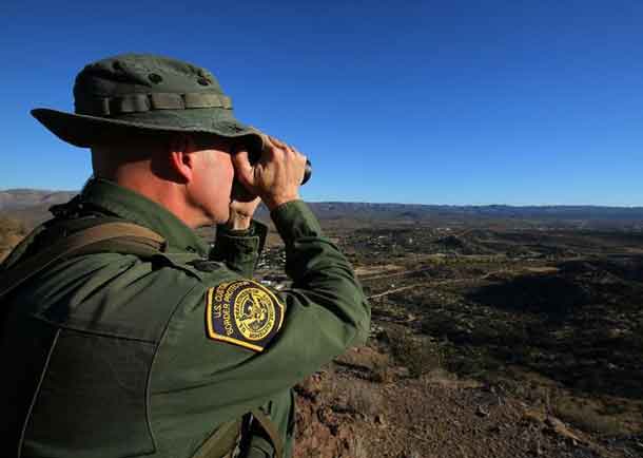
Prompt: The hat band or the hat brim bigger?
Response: the hat brim

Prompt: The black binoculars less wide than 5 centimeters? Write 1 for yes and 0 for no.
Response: 0

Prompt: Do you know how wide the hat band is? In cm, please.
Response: 2.1 centimeters

